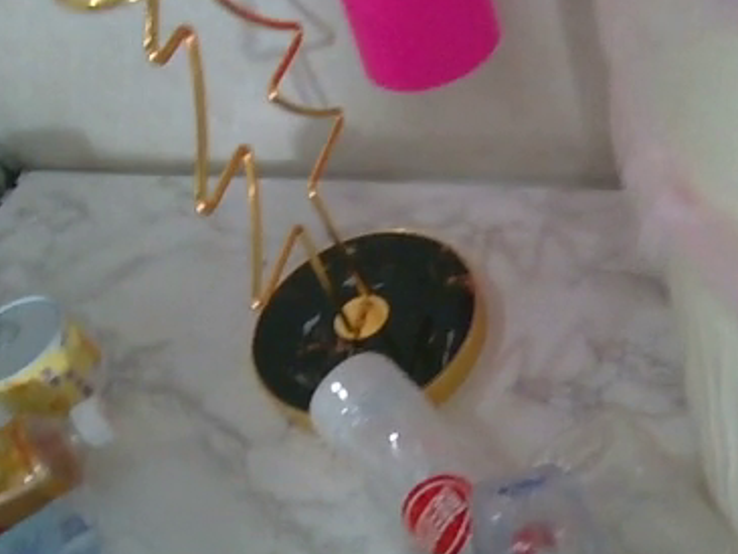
Operator: Is it more than 11 inches from the camera to the surface at x=65, y=69?
a. Yes
b. No
Robot: a. Yes
Operator: Work out how far the surface at x=575, y=433 is from the camera's viewpoint.
a. 16.9 inches
b. 8.9 inches
Robot: a. 16.9 inches
Operator: closer to camera: the surface at x=65, y=195 or the surface at x=193, y=447?
a. the surface at x=193, y=447
b. the surface at x=65, y=195
Robot: a. the surface at x=193, y=447
Operator: Which is at less depth: the surface at x=567, y=356 or the surface at x=391, y=421?
a. the surface at x=391, y=421
b. the surface at x=567, y=356
Robot: a. the surface at x=391, y=421
Operator: From this vantage point, how far off is the surface at x=722, y=247?
a. 7.1 inches
b. 4.9 inches
Robot: a. 7.1 inches
Operator: Work out how far the surface at x=65, y=69 is from the surface at x=65, y=195.
a. 4.6 inches
b. 2.4 inches
c. 0.6 inches
d. 1.2 inches
Robot: a. 4.6 inches
